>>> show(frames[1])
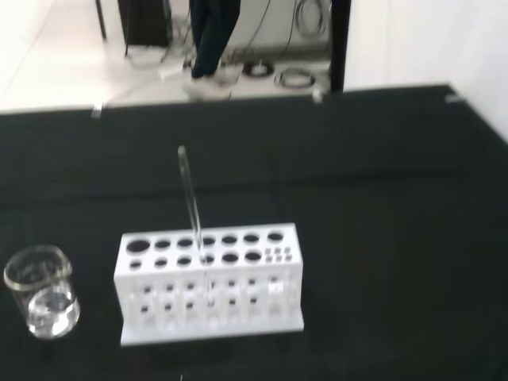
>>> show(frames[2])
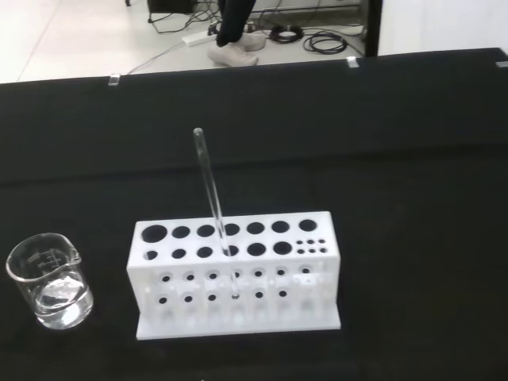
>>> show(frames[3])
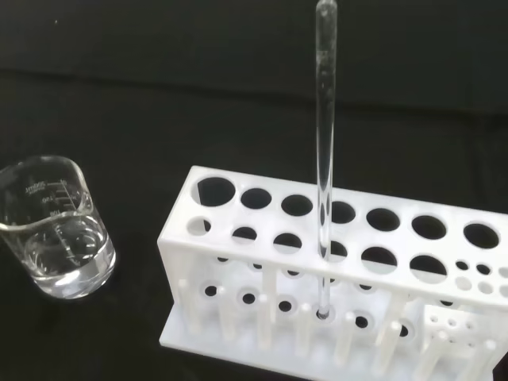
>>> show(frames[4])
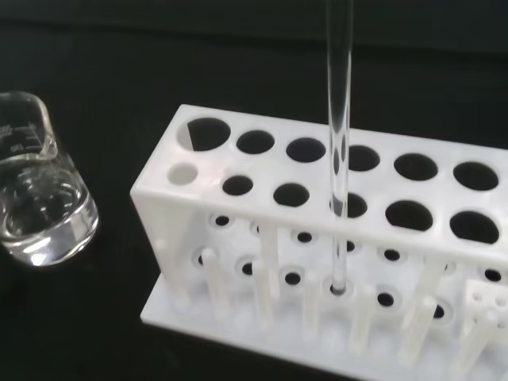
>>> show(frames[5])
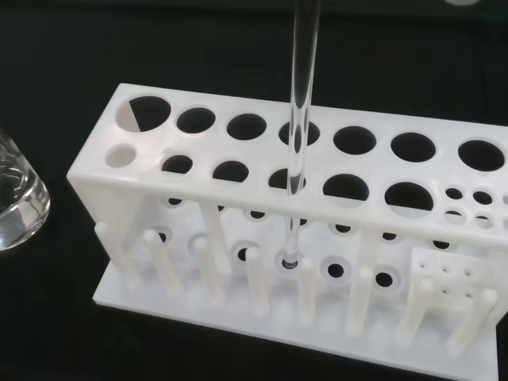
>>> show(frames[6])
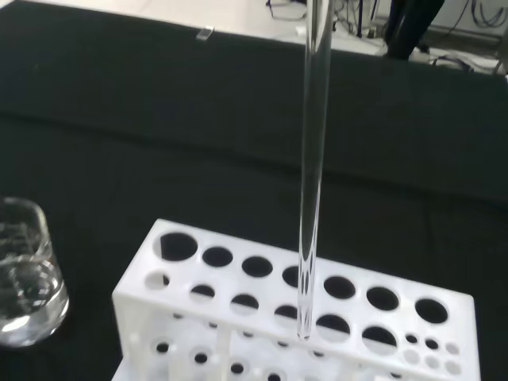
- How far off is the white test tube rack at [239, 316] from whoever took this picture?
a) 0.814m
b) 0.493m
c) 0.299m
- c)
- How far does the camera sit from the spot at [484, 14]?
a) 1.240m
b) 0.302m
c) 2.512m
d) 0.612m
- c)
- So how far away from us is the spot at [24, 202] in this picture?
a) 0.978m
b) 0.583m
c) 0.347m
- c)
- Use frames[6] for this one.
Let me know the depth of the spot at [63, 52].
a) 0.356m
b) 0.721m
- b)
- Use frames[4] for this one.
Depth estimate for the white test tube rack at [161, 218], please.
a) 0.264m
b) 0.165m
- a)
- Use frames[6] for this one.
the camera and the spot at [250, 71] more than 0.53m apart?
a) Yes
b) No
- a)
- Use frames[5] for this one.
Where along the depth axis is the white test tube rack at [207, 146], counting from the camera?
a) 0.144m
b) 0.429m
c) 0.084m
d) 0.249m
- d)
